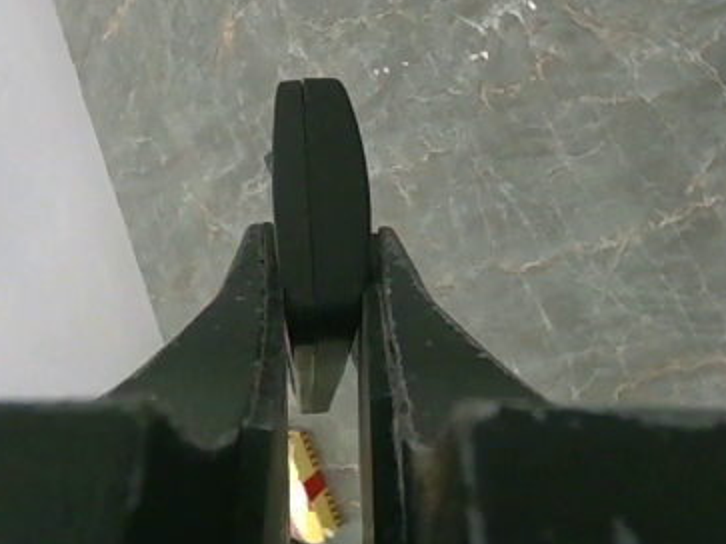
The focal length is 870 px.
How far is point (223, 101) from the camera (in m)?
0.51
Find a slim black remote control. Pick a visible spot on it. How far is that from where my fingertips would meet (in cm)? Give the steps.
Where the fingertips would meet: pixel (330, 244), depth ≈ 15.0 cm
Slim black remote control: pixel (323, 183), depth ≈ 12.1 cm
Forward = object depth − fingertip depth = 12.1 − 15.0 = -2.9 cm
Right of the fingertips ≈ -0.1 cm
Down from the fingertips ≈ -1.2 cm
Distance = √(forward² + right² + down²) = √((-2.9)² + (-0.1)² + (-1.2)²) = 3.1 cm
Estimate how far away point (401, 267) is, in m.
0.12
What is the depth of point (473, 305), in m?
0.37
